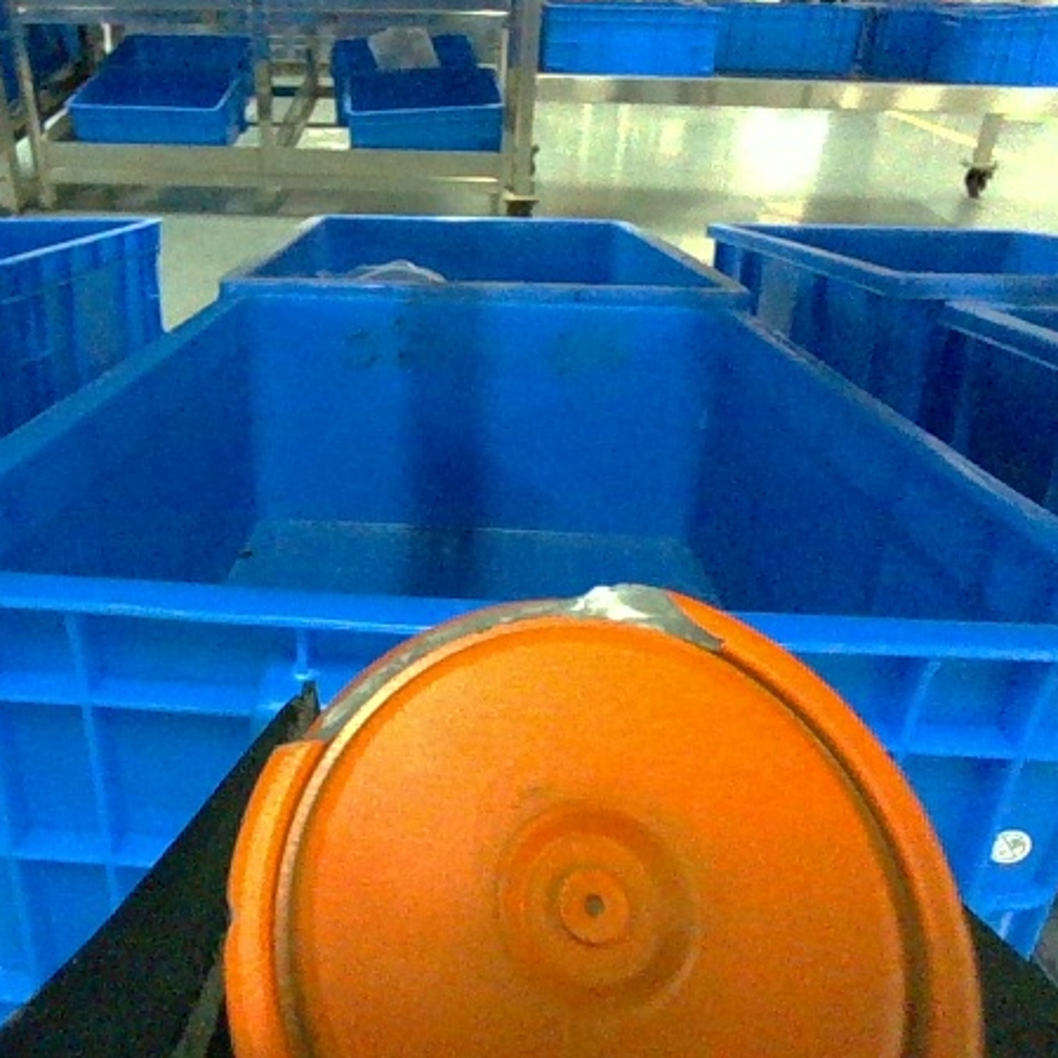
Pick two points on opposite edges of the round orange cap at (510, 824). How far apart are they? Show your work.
Actual size: about 4.6 cm
Endpoints: (246, 824), (927, 824)
Apparent size = 927 - 246 = 681 px
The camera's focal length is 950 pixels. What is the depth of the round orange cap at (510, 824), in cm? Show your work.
Distance from the camera = focal length * actual size / apparent size = 950 * 4.6 / 681 = 6.4 cm
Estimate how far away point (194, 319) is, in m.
0.522
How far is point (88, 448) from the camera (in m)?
0.351
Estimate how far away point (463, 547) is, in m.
0.619
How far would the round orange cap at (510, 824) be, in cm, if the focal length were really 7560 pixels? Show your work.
Distance from the camera = focal length * actual size / apparent size = 7560 * 4.6 / 681 = 51.1 cm
